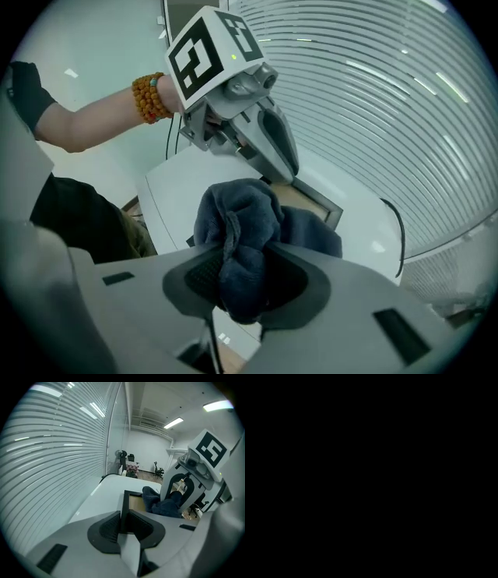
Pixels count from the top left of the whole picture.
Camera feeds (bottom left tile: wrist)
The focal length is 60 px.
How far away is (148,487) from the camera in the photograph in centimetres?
16.0

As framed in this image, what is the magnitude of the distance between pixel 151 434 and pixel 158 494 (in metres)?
4.116

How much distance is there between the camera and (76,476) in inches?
11.69

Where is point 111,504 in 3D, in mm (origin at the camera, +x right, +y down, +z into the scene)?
(-30, 63, 143)

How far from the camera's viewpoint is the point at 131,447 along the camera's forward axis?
3.213 m

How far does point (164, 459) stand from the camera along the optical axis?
3.160 m

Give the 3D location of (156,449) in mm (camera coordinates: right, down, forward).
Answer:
(2006, -1916, 3032)

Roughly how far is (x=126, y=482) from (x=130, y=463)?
189.6cm

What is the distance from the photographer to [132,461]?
337.5 cm

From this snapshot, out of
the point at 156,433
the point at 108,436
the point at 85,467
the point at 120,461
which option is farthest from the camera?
the point at 156,433

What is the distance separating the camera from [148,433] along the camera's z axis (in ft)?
8.854

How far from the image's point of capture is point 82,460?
12.82 inches

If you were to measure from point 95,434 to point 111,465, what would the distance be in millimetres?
668

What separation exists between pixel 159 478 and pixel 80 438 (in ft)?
12.835

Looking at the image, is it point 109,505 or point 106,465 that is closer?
point 109,505

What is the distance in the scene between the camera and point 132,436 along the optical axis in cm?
293.3

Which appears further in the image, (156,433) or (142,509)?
(156,433)
